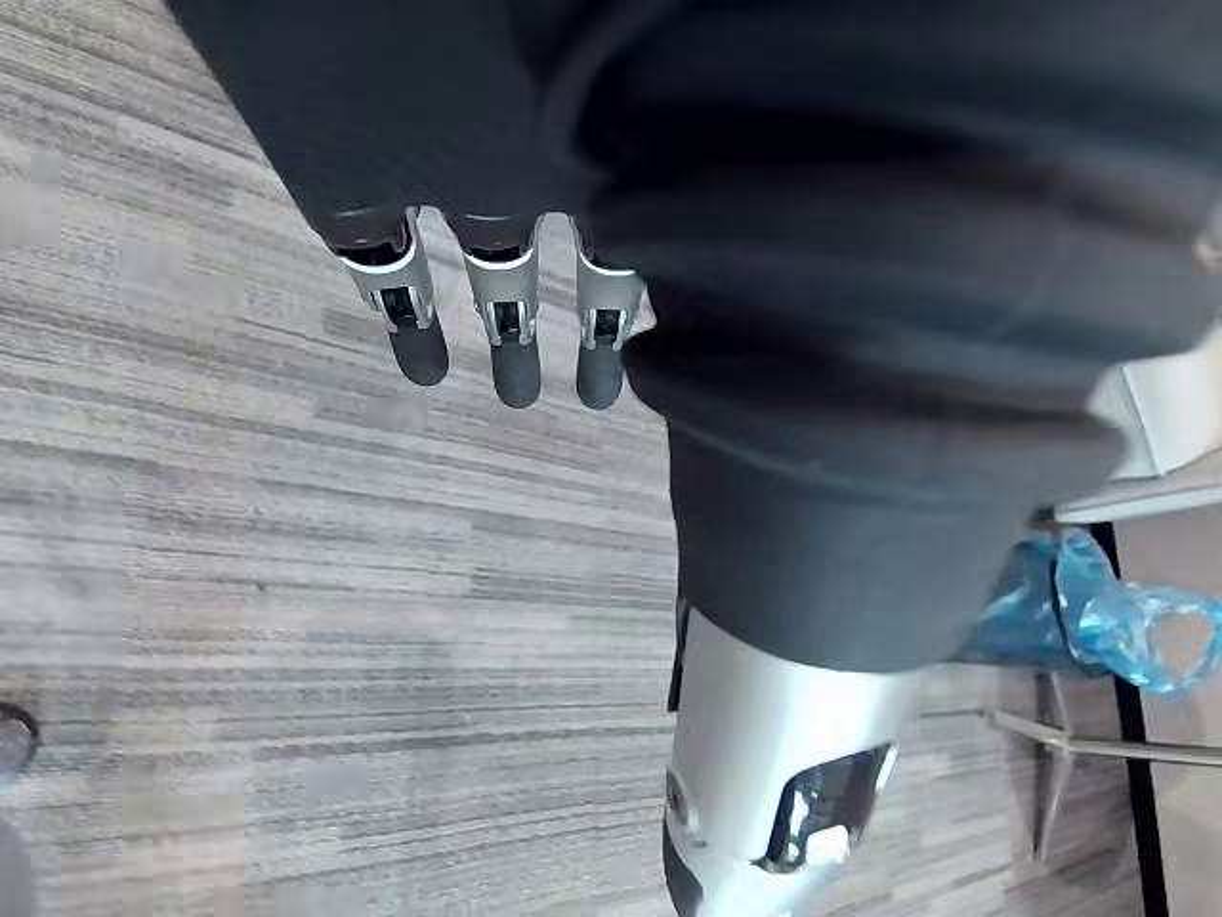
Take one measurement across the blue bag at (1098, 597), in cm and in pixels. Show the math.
Real span ≈ 19.1 cm
Edges: (1086, 672), (1106, 554)
Apparent span = √((1106 − 1086)² + (672 − 554)²) = 120 px
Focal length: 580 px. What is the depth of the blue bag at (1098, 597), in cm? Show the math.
Distance = focal length × real span ÷ apparent span = 580 × 19.1 ÷ 120 = 92.3 cm
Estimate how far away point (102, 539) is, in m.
0.455
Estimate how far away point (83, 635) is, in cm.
43.9
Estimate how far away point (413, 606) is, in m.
0.560
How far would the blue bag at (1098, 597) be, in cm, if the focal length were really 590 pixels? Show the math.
Distance = focal length × real span ÷ apparent span = 590 × 19.1 ÷ 120 = 93.9 cm
